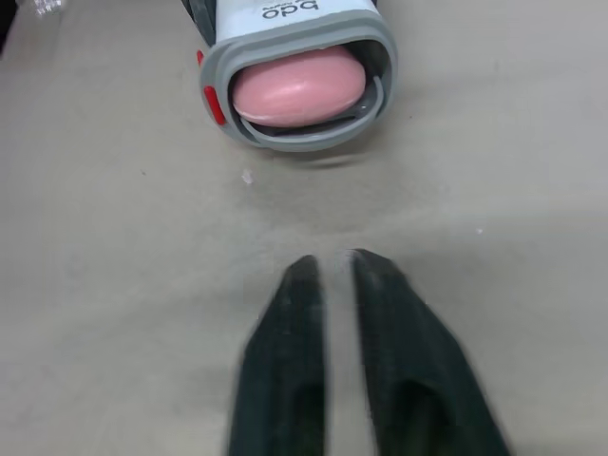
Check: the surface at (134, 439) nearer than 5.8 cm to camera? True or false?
False
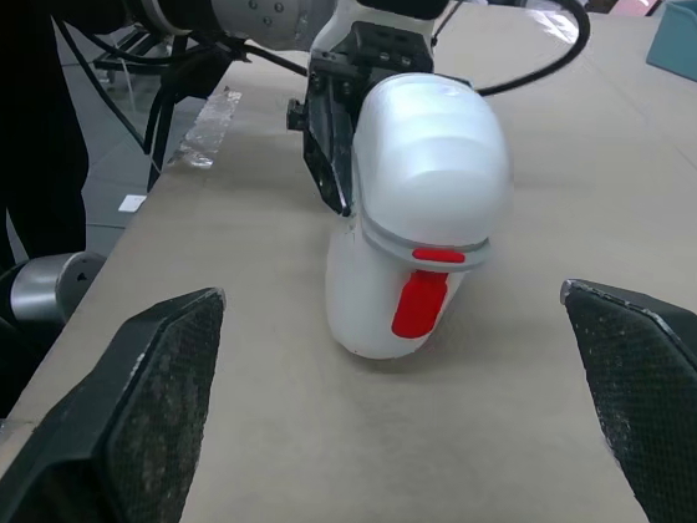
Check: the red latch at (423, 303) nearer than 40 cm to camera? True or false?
True
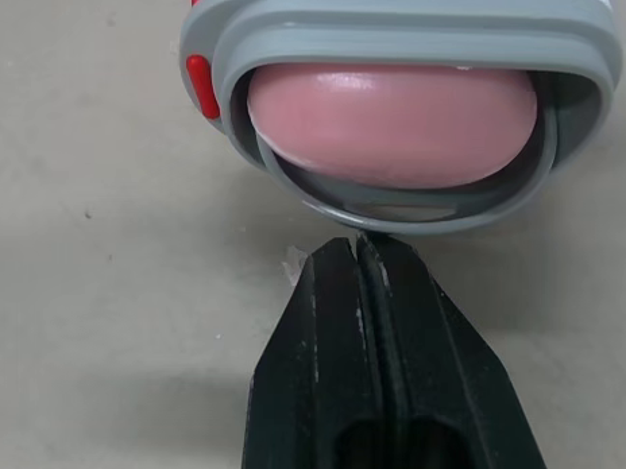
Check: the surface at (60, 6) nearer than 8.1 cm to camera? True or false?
False
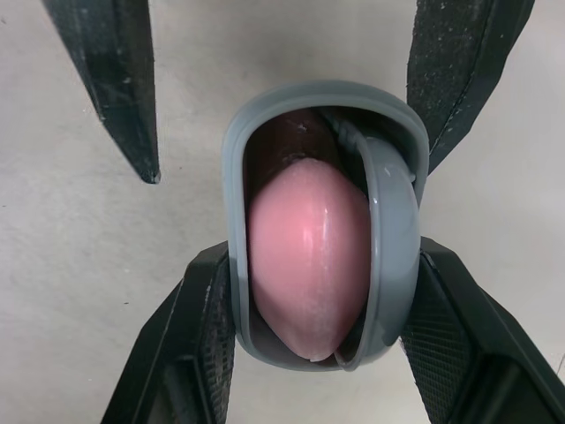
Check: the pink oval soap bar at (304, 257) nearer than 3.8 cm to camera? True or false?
False
